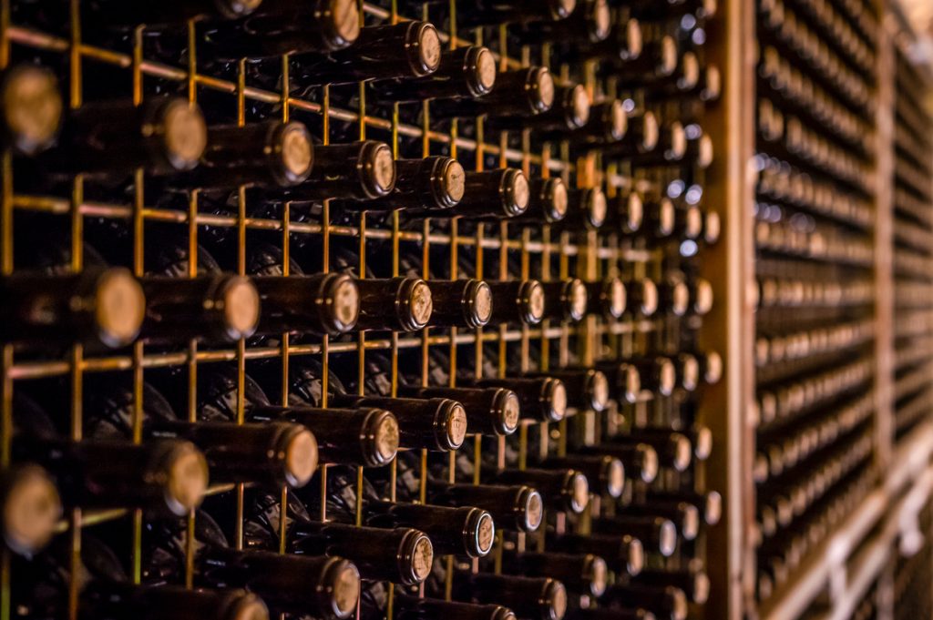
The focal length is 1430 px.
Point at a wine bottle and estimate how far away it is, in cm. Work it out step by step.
Position in the image: (208, 434)
Edge pixels: (85, 399), (316, 466)
Apparent size = sqrt((316 - 85)**2 + (466 - 399)**2) = 241 px
Real size ~ 12.0 cm
Depth = focal length * real size / apparent size = 1430 * 12.0 / 241 = 71.2 cm
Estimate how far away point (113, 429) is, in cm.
72.4
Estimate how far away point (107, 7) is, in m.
0.68
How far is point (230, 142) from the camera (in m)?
0.70
